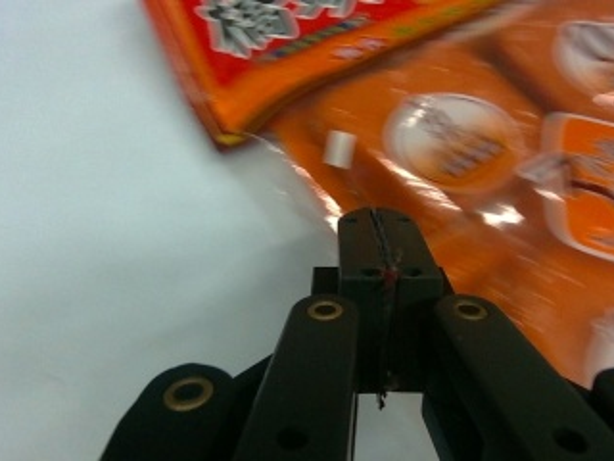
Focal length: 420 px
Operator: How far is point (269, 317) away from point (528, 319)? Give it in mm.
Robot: The distance is about 68 mm.
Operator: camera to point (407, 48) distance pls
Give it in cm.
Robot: Its depth is about 14.7 cm.
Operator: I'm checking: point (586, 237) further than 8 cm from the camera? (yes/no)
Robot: Yes.
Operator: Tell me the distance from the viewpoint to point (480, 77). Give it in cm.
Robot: Approximately 13.9 cm.
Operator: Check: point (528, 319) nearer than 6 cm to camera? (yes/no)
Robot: No.
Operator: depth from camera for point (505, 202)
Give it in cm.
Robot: 11.4 cm, roughly.
